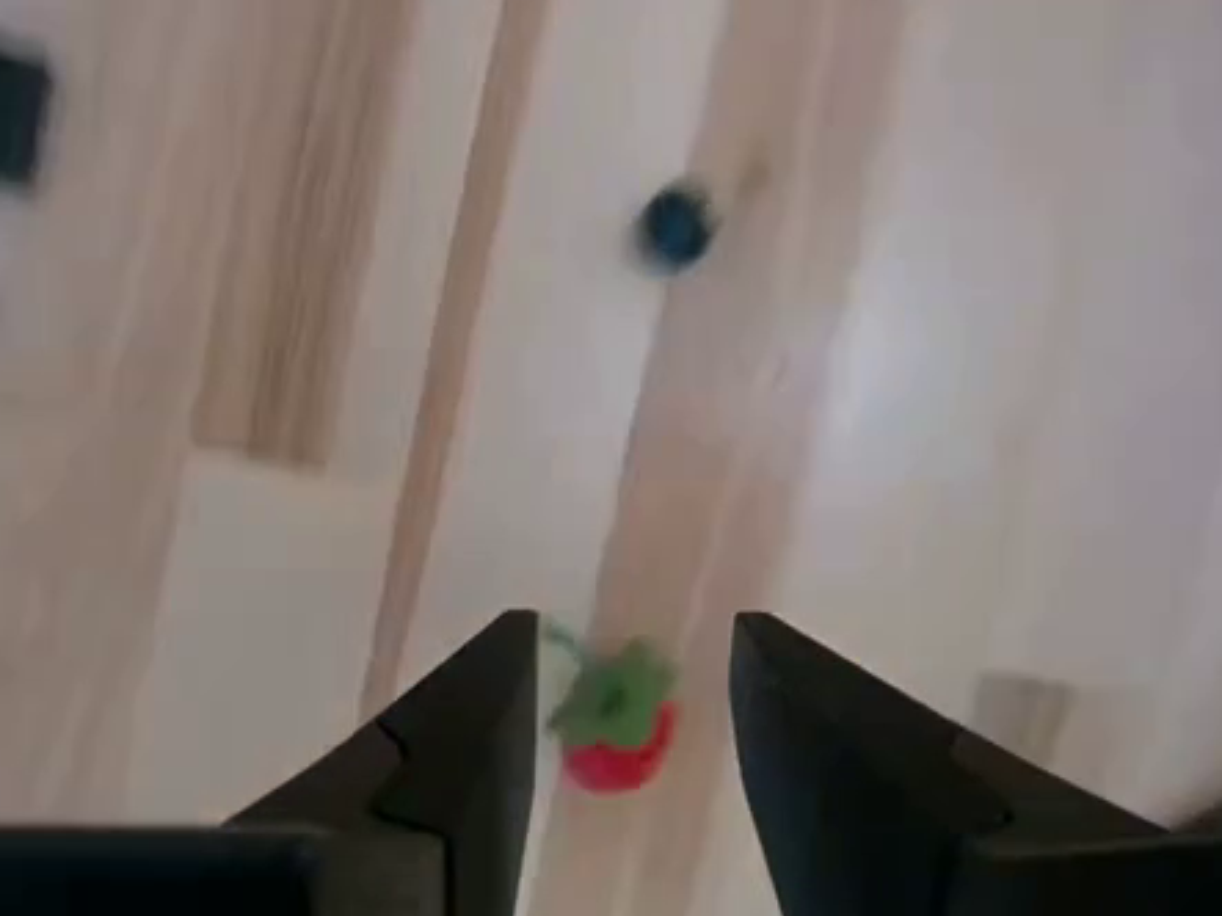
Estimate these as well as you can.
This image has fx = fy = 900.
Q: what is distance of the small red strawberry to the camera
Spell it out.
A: one hundred eighty-one millimetres
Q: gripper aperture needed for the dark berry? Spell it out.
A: nineteen millimetres
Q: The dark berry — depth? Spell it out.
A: one hundred eighty-two millimetres
